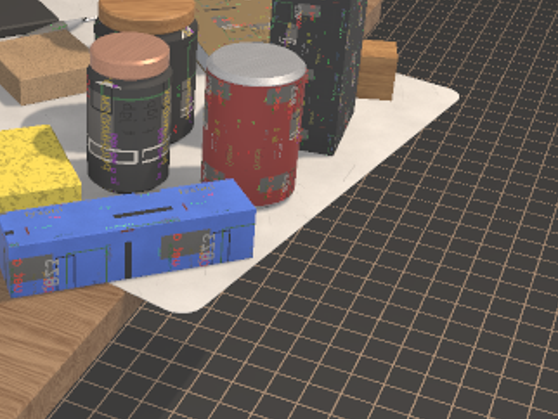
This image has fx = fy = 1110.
Looking through the camera, the spot at pixel <205, 42> is about 1065 millimetres away.
From the look of it, the can located at <253, 120> is 806 millimetres from the camera.
Seen from the camera, of the box located at <38, 66> and the spot at pixel <85, 255> the further one is the box located at <38, 66>.
In this image, the depth of the spot at pixel <234, 103> is roughly 802 millimetres.
The front-to-back separation from the spot at pixel <234, 186> back to the spot at pixel <496, 64> is 1988 millimetres.
The spot at pixel <33, 167> sits 808 millimetres from the camera.
